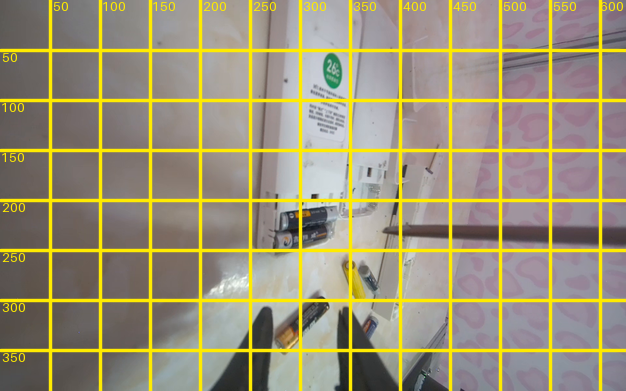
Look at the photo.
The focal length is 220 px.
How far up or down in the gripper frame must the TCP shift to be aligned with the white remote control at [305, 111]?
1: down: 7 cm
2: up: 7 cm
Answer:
2
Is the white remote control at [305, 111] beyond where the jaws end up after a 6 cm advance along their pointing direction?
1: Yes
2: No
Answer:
2
